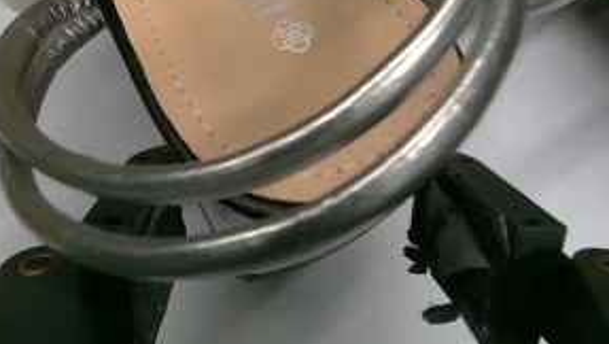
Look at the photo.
depth from camera for point (x=512, y=198)
(Unit: m) 0.08
Range to point (x=573, y=158)? (Unit: m) 0.16
farther from camera: point (x=175, y=90) or point (x=467, y=149)? point (x=467, y=149)
If you measured from the camera, would point (x=291, y=79) or point (x=51, y=285) be closer? point (x=51, y=285)
Point (x=495, y=266): more than 0.15 meters from the lens or not? no
what is distance between point (x=495, y=266) and point (x=51, y=285)
(Unit: m) 0.07
